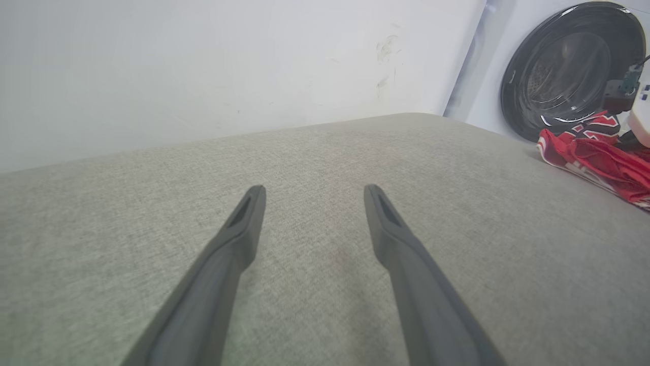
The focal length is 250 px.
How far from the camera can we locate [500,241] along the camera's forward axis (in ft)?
0.540

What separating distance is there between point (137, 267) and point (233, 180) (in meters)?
0.086

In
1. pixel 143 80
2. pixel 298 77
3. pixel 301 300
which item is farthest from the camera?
pixel 298 77

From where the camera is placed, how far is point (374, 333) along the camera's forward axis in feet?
0.344

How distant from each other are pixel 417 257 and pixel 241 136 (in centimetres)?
24.3

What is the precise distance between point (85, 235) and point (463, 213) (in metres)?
0.240

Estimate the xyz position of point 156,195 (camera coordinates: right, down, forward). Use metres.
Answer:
(-0.114, 0.015, 0.167)

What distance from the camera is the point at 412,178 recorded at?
0.225m

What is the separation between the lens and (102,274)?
112 mm

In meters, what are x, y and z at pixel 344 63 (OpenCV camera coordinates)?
(0.047, -0.262, 0.594)

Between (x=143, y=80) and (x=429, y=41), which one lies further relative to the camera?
(x=429, y=41)

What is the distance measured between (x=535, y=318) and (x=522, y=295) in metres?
0.013

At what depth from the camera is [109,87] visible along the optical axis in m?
0.341

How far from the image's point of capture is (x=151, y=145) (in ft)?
1.332

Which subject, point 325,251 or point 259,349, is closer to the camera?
point 259,349

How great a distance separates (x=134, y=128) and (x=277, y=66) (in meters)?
0.270

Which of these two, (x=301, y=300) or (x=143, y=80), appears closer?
(x=301, y=300)

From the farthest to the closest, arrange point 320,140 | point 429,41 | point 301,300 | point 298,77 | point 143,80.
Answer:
1. point 429,41
2. point 298,77
3. point 143,80
4. point 320,140
5. point 301,300

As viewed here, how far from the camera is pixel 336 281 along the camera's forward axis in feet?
0.408

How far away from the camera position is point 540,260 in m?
0.154

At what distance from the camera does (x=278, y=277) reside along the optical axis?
0.122 metres

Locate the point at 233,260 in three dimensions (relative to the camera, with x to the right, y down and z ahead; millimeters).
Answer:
(-28, 27, 78)

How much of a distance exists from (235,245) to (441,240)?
0.131m
